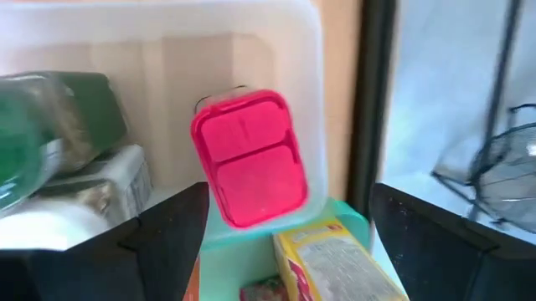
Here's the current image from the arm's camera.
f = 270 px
Depth estimate for the red lid near (x=243, y=133), please. I need it in centimetres. Roughly is fine. Number only. Answer: 13
Width of the red lid near (x=243, y=133) please. I need it in centimetres. Roughly is fine. Number only. Answer: 5
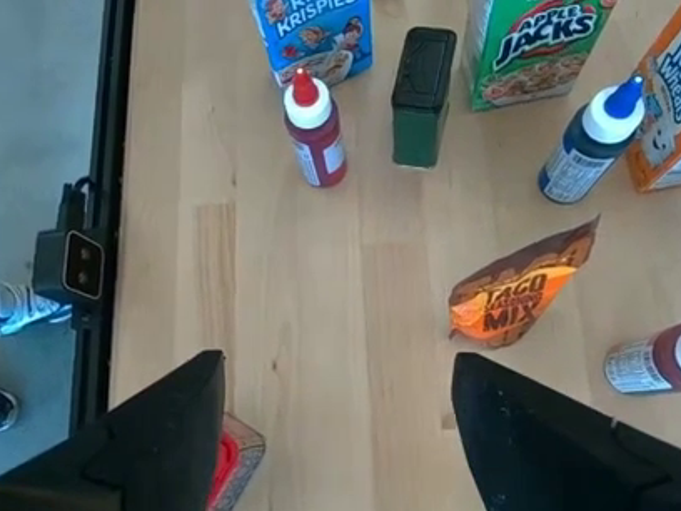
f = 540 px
Depth estimate for the blue-capped bottle near (x=601, y=129), please. I need it in centimetres. Roughly is fine. Number only. Answer: 29
Width of the blue-capped bottle near (x=601, y=129) please. I need it in centimetres. Roughly is fine. Number only. Answer: 3
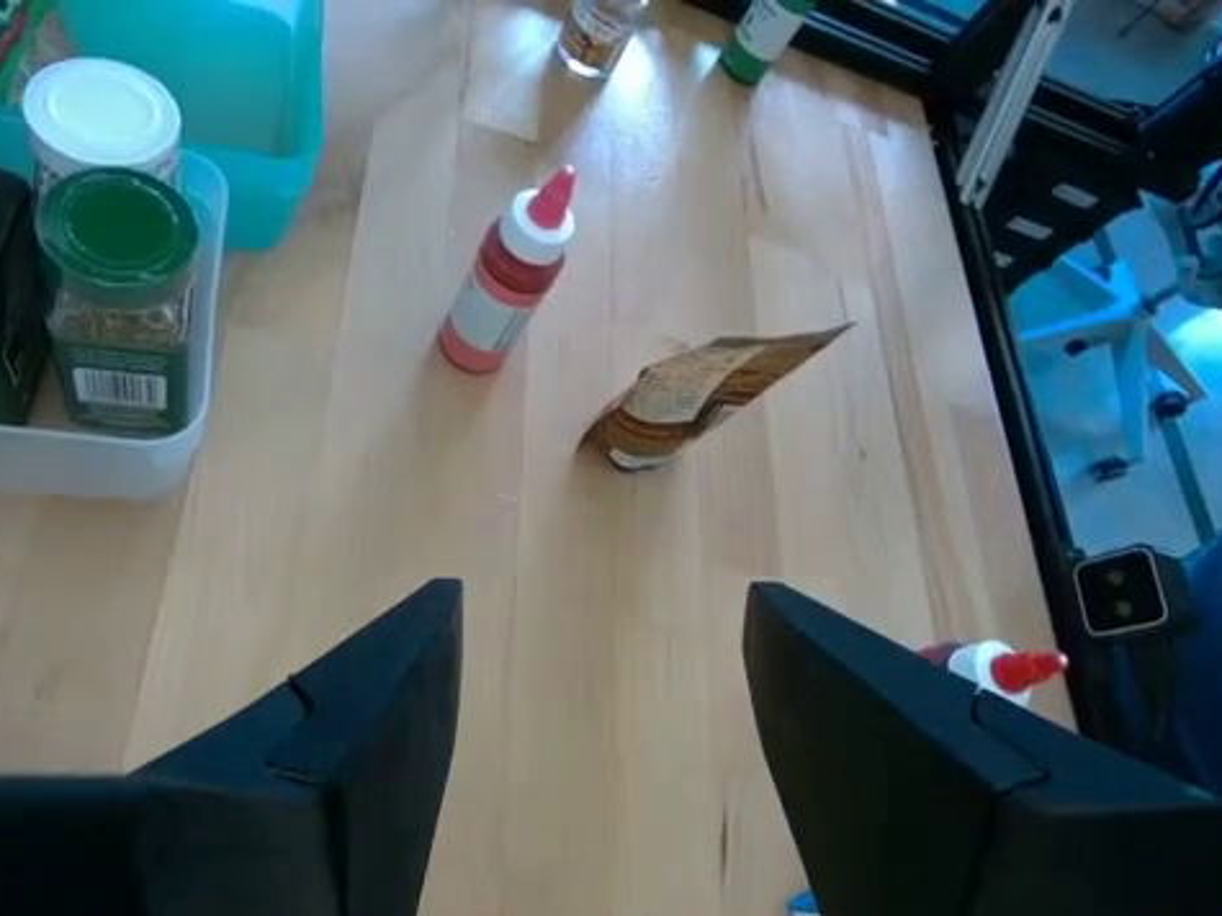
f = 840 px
Depth estimate for the brown packet near (x=703, y=384), please. I need it in centimetres. Roughly is fine. Number only. Answer: 35
Width of the small bottle near (x=526, y=243) please. I need it in centimetres. Roughly is fine. Number only. Answer: 3
